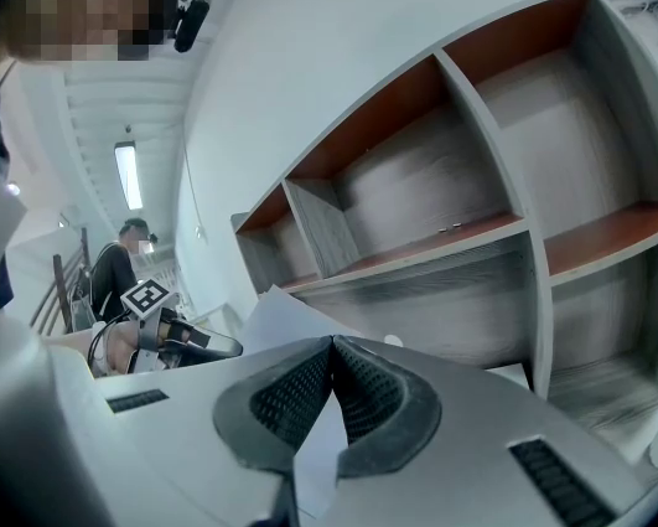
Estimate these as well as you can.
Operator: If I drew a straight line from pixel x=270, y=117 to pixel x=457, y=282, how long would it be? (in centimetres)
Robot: 68.0 centimetres
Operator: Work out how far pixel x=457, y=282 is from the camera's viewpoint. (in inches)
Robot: 11.8 inches
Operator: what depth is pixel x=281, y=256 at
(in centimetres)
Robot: 63.3 centimetres
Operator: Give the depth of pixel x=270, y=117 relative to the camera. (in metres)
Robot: 0.483 metres
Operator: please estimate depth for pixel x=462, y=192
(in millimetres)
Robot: 254 millimetres
